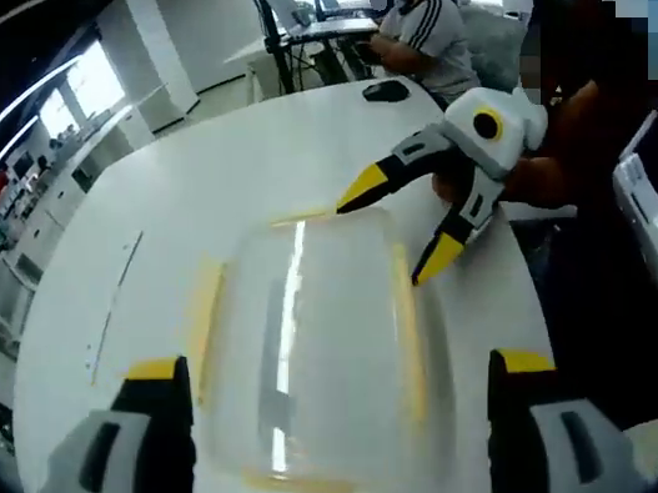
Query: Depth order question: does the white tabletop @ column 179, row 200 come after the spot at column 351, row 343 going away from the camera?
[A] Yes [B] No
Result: [A]
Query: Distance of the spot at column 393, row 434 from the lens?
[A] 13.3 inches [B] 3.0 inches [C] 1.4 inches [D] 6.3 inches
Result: [D]
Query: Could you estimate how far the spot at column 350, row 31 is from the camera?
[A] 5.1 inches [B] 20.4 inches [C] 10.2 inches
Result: [B]
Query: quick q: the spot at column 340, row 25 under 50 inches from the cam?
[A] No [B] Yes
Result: [B]
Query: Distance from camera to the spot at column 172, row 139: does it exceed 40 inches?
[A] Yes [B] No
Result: [B]
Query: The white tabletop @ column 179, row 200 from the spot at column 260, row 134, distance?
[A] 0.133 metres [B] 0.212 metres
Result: [B]
